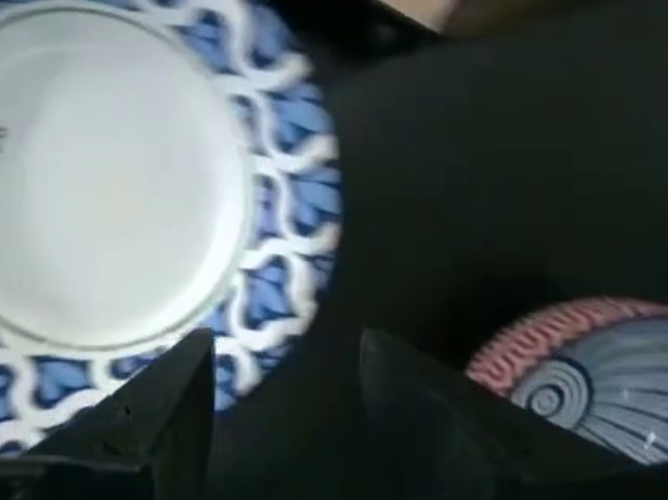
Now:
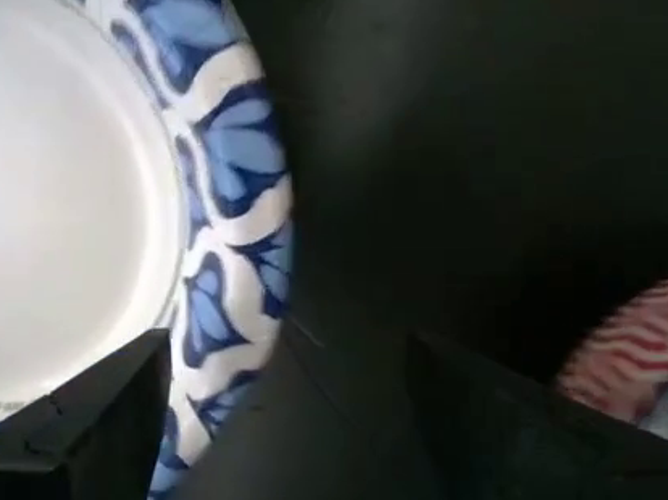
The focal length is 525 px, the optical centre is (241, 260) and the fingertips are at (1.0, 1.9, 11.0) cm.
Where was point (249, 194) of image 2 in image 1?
[318, 223]
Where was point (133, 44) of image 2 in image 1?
[249, 111]
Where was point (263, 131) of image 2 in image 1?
[336, 188]
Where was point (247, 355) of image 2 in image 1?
[295, 324]
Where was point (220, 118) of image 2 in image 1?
[308, 174]
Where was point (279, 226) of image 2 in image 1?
[335, 247]
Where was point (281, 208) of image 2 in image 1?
[337, 236]
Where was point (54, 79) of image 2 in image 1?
[167, 114]
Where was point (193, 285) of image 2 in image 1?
[255, 275]
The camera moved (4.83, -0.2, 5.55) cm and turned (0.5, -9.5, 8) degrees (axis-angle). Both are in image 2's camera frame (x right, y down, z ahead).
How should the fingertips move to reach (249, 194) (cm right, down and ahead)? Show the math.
In image 1: (318, 223)
Lens distortion: small
Without the rotation = (318, 223) rotated by (-0.5, 9.5, -8) degrees = (404, 209)
Shift in x = 404 − 249 = 155 px
Pixels from centre = 404 − 241 = 163 px
Depth = (focal length × move right − pixels from centre × move ahead) ÷ shift = (525 × 4.83 − 163 × 5.55) ÷ 155 = (2535.75 − 904.65) ÷ 155 = 1631.1 ÷ 155 = 10.5 cm
Right of the camera = (x − centre x) × depth ÷ focal length = (249 − 241) × 10.5 ÷ 525 = 0.2 cm
Down from the camera = (y − centre y) × depth ÷ focal length = (194 − 260) × 10.5 ÷ 525 = -1.3 cm
Offset = (right, down, depth) − fingertips = (0.2, -1.3, 10.5) − (1.0, 1.9, 11.0) = (-0.8, -3.2, -0.5) cm
Would closing now pinch that exact spot? no
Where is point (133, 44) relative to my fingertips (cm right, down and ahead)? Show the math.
In image 1: (249, 111)
Lens distortion: small
Without the rotation = (249, 111) rotated by (-0.5, 9.5, -8) degrees = (316, 108)
Shift in x = 316 − 133 = 183 px
Pixels from centre = 316 − 241 = 75 px
Depth = (focal length × move right − pixels from centre × move ahead) ÷ shift = (525 × 4.83 − 75 × 5.55) ÷ 183 = (2535.75 − 416.25) ÷ 183 = 2119.5 ÷ 183 = 11.6 cm
Right of the camera = (x − centre x) × depth ÷ focal length = (133 − 241) × 11.6 ÷ 525 = -2.4 cm
Down from the camera = (y − centre y) × depth ÷ focal length = (44 − 260) × 11.6 ÷ 525 = -4.8 cm
Offset = (right, down, depth) − fingertips = (-2.4, -4.8, 11.6) − (1.0, 1.9, 11.0) = (-3.4, -6.7, 0.6) cm
Would closing now pinch that exact spot? no
